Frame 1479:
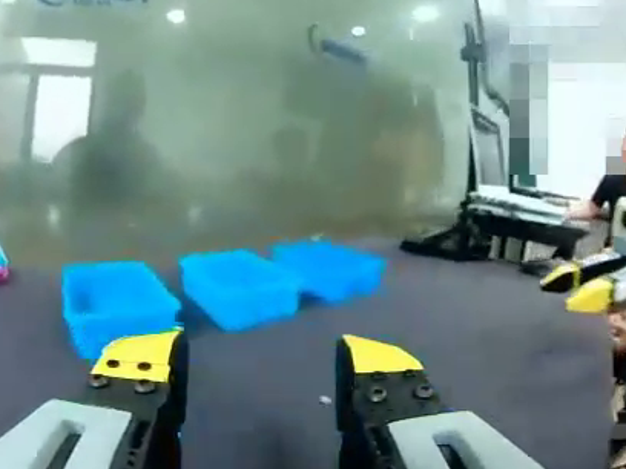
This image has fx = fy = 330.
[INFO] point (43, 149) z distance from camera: 38.7 cm
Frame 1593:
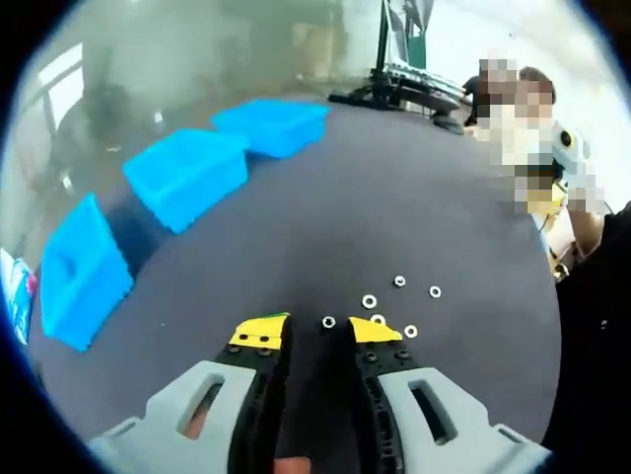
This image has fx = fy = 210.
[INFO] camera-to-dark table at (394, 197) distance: 22.1 cm
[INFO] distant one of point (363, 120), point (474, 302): Point (363, 120)
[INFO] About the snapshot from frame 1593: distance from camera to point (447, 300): 13.5 cm
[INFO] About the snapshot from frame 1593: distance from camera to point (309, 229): 18.2 cm
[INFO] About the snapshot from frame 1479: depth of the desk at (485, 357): 32.0 cm
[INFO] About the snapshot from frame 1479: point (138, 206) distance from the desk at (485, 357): 58.7 cm
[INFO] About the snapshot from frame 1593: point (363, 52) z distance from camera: 68.5 cm
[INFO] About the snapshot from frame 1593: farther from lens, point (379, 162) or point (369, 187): Point (379, 162)
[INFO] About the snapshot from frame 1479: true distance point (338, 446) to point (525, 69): 137.4 cm
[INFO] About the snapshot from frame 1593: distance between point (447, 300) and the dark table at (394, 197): 12.5 cm
